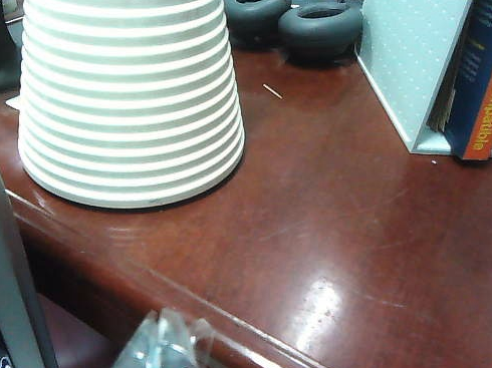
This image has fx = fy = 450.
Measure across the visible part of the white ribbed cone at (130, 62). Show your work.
Physical span ≈ 14.4 cm
Endpoints: (22, 62), (232, 62)
Apparent span = 232 − 22 = 210 px
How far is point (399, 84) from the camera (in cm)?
40.6
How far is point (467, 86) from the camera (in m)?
0.347
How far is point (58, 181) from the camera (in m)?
0.315
